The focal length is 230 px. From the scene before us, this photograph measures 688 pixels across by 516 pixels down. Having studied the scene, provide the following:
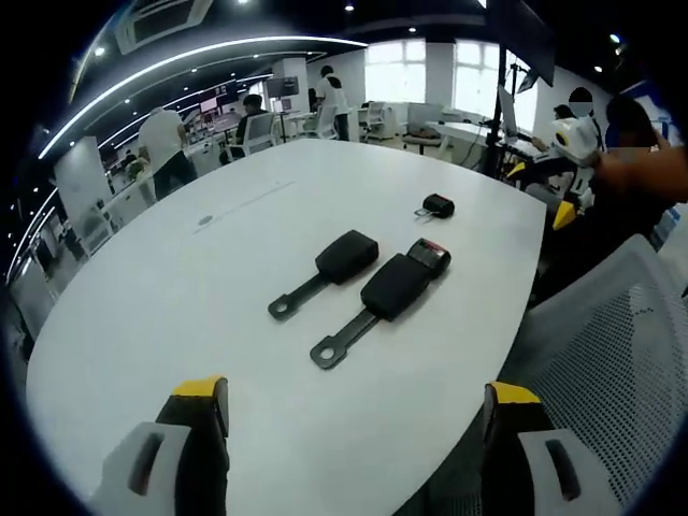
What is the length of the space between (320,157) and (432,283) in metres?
0.585

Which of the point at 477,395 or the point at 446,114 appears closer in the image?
the point at 477,395

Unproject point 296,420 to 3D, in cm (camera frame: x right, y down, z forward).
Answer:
(-4.5, 12.1, 15.7)

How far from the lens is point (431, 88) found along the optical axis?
10.511 feet

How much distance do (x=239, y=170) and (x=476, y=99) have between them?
4.566m

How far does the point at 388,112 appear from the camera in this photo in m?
3.419

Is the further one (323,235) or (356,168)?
(356,168)

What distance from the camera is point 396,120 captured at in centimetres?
358.1

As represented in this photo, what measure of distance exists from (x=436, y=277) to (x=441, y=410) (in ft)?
0.523

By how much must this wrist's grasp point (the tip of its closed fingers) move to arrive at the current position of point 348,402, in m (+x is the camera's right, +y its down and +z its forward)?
(-0.005, 0.049, 0.055)

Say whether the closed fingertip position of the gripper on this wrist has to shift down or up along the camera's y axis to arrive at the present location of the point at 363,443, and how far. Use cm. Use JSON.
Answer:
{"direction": "down", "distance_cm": 7.4}

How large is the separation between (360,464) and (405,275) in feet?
0.629

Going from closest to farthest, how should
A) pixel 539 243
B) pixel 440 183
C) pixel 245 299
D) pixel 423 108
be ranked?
1. pixel 245 299
2. pixel 539 243
3. pixel 440 183
4. pixel 423 108

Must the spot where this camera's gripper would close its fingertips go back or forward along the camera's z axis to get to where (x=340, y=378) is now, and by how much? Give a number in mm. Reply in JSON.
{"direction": "forward", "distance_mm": 71}

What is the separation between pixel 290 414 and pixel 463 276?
0.839 feet

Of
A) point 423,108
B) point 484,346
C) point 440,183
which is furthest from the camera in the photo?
point 423,108

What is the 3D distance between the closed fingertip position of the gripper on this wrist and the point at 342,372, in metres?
0.082

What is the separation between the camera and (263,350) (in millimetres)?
203

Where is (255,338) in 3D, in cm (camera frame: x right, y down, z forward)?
(-9.8, 6.5, 21.3)

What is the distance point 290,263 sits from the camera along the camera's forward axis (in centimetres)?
29.6

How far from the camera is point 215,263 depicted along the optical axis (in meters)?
0.297

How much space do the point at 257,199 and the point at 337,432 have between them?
0.463 m

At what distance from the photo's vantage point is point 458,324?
22.4 cm

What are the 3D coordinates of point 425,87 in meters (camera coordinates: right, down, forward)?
(1.482, -3.744, 3.261)

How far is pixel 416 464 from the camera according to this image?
0.415 feet

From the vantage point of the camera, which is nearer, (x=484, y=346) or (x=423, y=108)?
(x=484, y=346)

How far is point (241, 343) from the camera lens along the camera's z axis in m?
0.207
